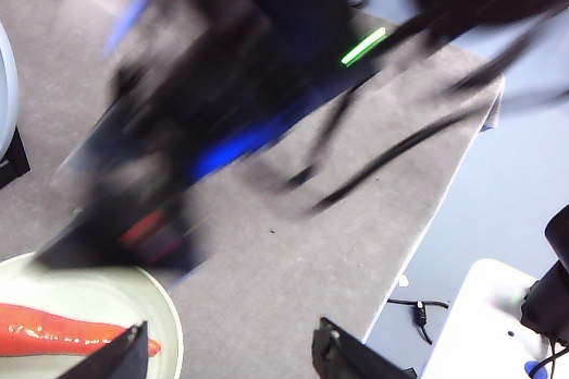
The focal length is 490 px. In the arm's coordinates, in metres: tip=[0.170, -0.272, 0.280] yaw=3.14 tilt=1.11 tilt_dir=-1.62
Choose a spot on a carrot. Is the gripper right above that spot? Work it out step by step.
Carrot: pixel (52, 331)
Going straight down, the gripper lands: below the picture
Gap right in the picture ~ -0.126 m
Gap up in the picture ~ 0.151 m
Picture right, in the arm's axes = (cos(yaw), sin(yaw)) = (cos(3.14), sin(3.14)) = (-1.000, 0.002)
Picture up, in the arm's axes = (-sin(yaw), cos(yaw)) = (-0.002, -1.000)
Move = gap right * picture right + gap up * picture up = -0.126 * (-1.000, 0.002) + 0.151 * (-0.002, -1.000) = (0.126, -0.151) m
Target = tip + move = (0.170, -0.272) + (0.126, -0.151) = (0.296, -0.423) m
Distance to move = sqrt(0.126**2 + (-0.151)**2) = 0.197 m
Lined up (within 0.02 m)? 0.197 >= 0.02, so no
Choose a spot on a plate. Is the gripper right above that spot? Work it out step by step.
Plate: pixel (63, 284)
Going straight down, the gripper lands: below the picture
Gap right in the picture ~ -0.130 m
Gap up in the picture ~ 0.202 m
Picture right, in the arm's axes = (cos(yaw), sin(yaw)) = (cos(3.14), sin(3.14)) = (-1.000, 0.002)
Picture up, in the arm's axes = (-sin(yaw), cos(yaw)) = (-0.002, -1.000)
Move = gap right * picture right + gap up * picture up = -0.130 * (-1.000, 0.002) + 0.202 * (-0.002, -1.000) = (0.130, -0.202) m
Target = tip + move = (0.170, -0.272) + (0.130, -0.202) = (0.300, -0.474) m
Distance to move = sqrt(0.130**2 + (-0.202)**2) = 0.240 m
Lined up (within 0.02 m)? 0.240 >= 0.02, so no
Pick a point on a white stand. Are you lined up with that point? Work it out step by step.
White stand: pixel (497, 345)
Going straight down, the gripper lands: below the picture
Gap right in the picture ~ 0.248 m
Gap up in the picture ~ 0.158 m
Picture right, in the arm's axes = (cos(yaw), sin(yaw)) = (cos(3.14), sin(3.14)) = (-1.000, 0.002)
Picture up, in the arm's axes = (-sin(yaw), cos(yaw)) = (-0.002, -1.000)
Move = gap right * picture right + gap up * picture up = 0.248 * (-1.000, 0.002) + 0.158 * (-0.002, -1.000) = (-0.248, -0.158) m
Target = tip + move = (0.170, -0.272) + (-0.248, -0.158) = (-0.078, -0.430) m
Distance to move = sqrt((-0.248)**2 + (-0.158)**2) = 0.294 m
Lined up (within 0.02 m)? 0.294 >= 0.02, so no
